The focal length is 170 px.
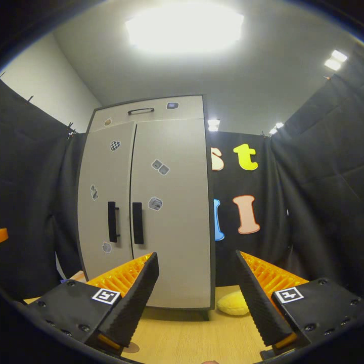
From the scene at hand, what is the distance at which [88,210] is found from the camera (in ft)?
1.896

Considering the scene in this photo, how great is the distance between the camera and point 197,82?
1949 millimetres

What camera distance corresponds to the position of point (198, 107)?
652mm

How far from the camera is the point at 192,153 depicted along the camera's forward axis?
0.557m

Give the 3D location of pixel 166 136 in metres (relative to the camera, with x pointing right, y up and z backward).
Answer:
(-0.062, 0.199, -0.600)

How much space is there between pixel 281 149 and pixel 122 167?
1154 mm

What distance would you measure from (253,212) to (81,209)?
1041 mm

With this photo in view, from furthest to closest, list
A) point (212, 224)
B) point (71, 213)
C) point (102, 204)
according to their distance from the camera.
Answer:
point (71, 213)
point (102, 204)
point (212, 224)

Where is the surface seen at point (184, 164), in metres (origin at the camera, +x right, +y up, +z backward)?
(0.009, 0.066, -0.551)

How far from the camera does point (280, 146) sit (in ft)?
3.574

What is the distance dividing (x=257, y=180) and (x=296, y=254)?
714mm

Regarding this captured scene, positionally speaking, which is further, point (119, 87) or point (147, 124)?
point (119, 87)

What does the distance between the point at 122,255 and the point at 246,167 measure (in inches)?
42.12

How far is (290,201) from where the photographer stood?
950 millimetres

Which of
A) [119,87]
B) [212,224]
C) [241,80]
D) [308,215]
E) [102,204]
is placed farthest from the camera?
[119,87]

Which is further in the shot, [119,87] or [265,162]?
[119,87]

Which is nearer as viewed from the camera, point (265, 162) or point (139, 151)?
point (139, 151)

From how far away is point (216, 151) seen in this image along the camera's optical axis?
120.1 centimetres

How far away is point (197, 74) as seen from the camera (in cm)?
178.3

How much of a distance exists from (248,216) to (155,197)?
0.751m

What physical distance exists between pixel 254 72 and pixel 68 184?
2574mm

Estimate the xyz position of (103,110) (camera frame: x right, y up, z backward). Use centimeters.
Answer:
(-43.2, 44.0, -72.4)

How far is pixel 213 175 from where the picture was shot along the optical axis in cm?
112.0
